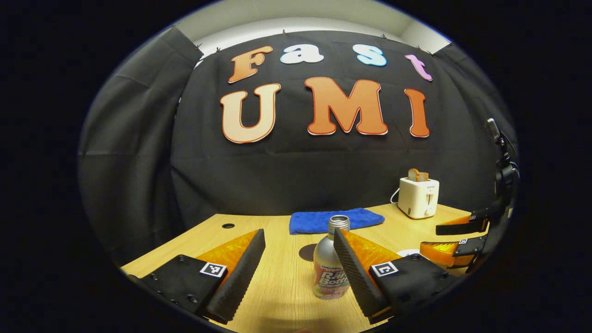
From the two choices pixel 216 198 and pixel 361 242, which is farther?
pixel 216 198

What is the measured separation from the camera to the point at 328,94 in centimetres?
55.1

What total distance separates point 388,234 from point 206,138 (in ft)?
2.80

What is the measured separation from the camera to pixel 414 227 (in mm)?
347

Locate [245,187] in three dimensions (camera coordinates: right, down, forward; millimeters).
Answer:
(-215, 91, 600)

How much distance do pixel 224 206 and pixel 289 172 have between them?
36.0 centimetres

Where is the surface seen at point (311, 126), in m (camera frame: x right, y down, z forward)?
(0.062, -0.187, 0.561)

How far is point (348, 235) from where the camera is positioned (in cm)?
12.8

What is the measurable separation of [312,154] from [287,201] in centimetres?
24.2

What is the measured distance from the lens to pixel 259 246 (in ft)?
0.40

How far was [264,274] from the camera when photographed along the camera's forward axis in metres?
0.24

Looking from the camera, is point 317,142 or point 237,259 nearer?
point 237,259

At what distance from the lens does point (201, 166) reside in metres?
0.59

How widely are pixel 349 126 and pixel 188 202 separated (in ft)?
2.75

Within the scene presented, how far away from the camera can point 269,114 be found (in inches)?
22.86

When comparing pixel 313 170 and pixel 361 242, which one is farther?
pixel 313 170

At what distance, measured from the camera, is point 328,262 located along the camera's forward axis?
14.4 centimetres
